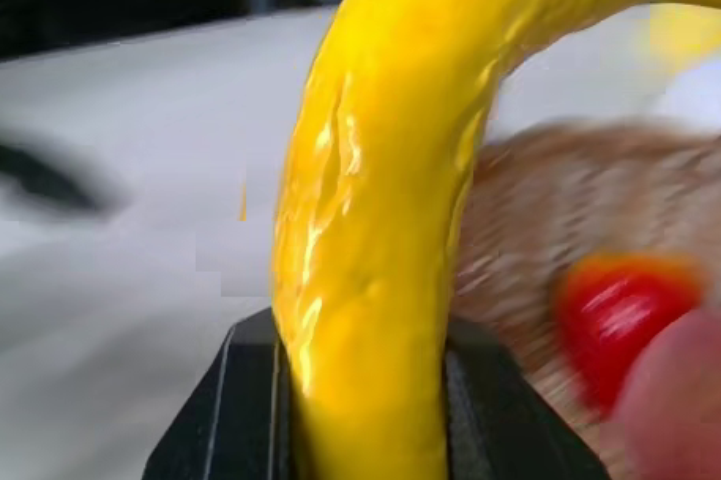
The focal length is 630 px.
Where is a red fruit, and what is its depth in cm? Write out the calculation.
Position in the image: (622, 311)
Edge pixels: (569, 364), (658, 257)
Size in the image = sqrt((658 - 569)^2 + (364 - 257)^2) = 139 px
Actual size ≈ 5.4 cm
Distance from the camera = focal length * actual size / size in the image = 630 * 5.4 / 139 = 24.5 cm
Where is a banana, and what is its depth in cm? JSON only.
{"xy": [377, 311], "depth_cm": 7.1}
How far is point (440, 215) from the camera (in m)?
0.075
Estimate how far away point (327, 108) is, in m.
0.076
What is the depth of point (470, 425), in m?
0.065
